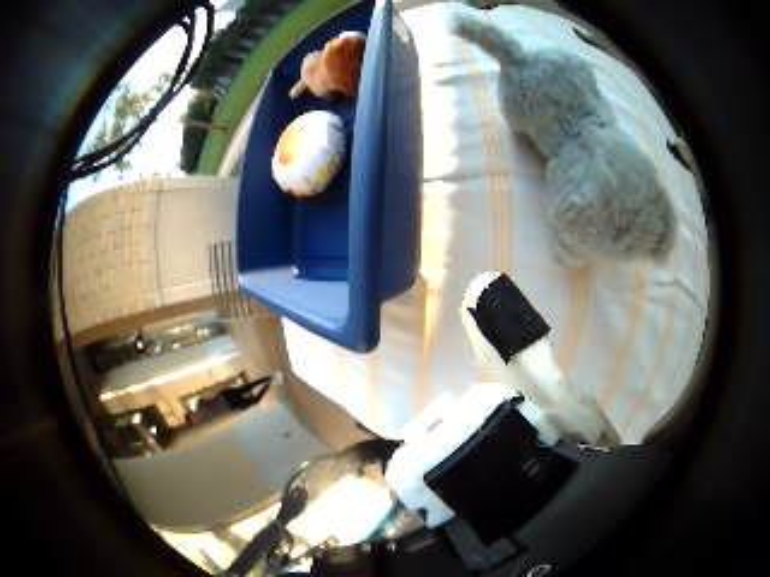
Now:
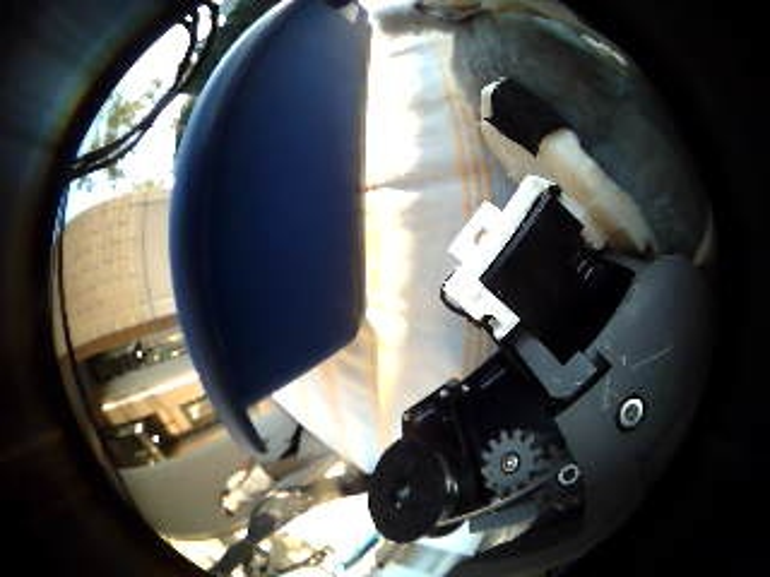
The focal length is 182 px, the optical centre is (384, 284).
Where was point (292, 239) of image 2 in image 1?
[399, 200]
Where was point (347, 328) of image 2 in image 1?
[413, 273]
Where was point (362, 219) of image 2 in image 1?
[419, 204]
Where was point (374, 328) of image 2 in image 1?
[426, 278]
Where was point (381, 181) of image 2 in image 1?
[436, 175]
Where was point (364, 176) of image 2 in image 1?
[422, 171]
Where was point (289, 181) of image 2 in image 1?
[399, 166]
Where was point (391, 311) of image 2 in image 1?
[440, 265]
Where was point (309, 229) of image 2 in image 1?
[404, 197]
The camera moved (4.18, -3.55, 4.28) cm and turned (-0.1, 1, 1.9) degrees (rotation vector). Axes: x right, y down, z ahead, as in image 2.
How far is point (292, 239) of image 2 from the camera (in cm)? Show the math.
In image 1: (399, 200)
Lens distortion: small
Corrected for the turn = (399, 200) rotated by (0.1, -1, -1.9) degrees = (393, 199)
Shift in x = 393 - 292 = 101 px
Pixels from centre = 393 - 384 = 9 px
Depth = (focal length * move right - pixels from centre * move ahead) / shift = (182 * 4.18 - 9 * 4.28) / 101 = (760.76 - 38.52) / 101 = 722.24 / 101 = 7.2 cm
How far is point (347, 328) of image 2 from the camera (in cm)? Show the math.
In image 1: (413, 273)
Lens distortion: small
Corrected for the turn = (413, 273) rotated by (0.1, -1, -1.9) degrees = (409, 272)
Shift in x = 409 - 347 = 62 px
Pixels from centre = 409 - 384 = 25 px
Depth = (focal length * move right - pixels from centre * move ahead) / shift = (182 * 4.18 - 25 * 4.28) / 62 = (760.76 - 107) / 62 = 653.76 / 62 = 10.5 cm
